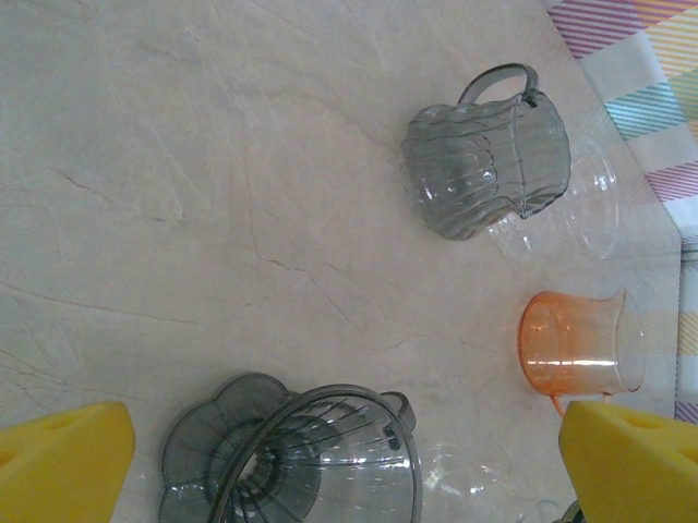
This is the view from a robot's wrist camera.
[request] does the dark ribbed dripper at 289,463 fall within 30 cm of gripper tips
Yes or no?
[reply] yes
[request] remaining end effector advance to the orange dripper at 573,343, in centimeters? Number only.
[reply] 24.1
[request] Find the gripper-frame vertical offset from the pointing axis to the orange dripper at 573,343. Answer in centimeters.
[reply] down by 15.9
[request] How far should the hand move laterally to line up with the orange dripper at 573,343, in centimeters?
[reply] right by 20.5
